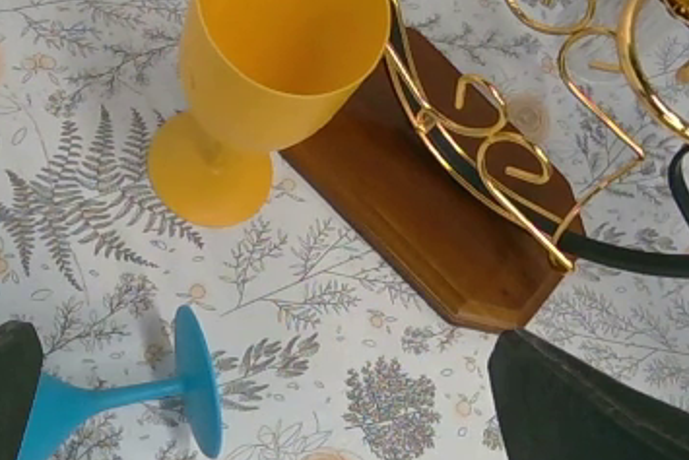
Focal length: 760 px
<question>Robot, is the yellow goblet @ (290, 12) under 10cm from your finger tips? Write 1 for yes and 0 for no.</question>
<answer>0</answer>
